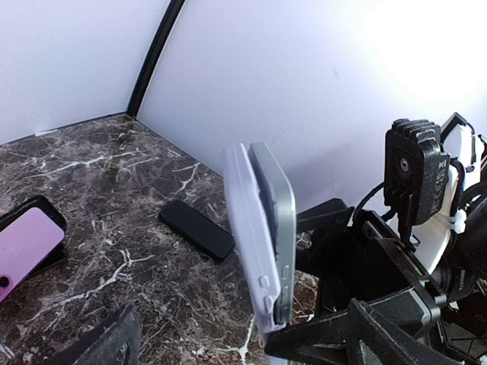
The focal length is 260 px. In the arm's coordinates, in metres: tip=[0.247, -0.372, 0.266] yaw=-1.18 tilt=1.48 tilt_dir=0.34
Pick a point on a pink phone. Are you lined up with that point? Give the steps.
Pink phone: pixel (33, 235)
Going straight down, the gripper lands: below the picture
Error right in the picture ≈ -0.201 m
Error up in the picture ≈ 0.142 m
Picture right, in the arm's axes = (cos(yaw), sin(yaw)) = (cos(-1.18), sin(-1.18)) = (0.381, -0.925)
Picture up, in the arm's axes = (-sin(yaw), cos(yaw)) = (0.925, 0.381)
Move = error right × picture right + error up × picture up = -0.201 × (0.381, -0.925) + 0.142 × (0.925, 0.381) = (0.055, 0.240) m
Goal = tip + move = (0.247, -0.372) + (0.055, 0.240) = (0.302, -0.132) m
Distance to move = √(0.055² + 0.240²) = 0.246 m
Lined up (within 0.02 m)? 0.246 ≥ 0.02, so no
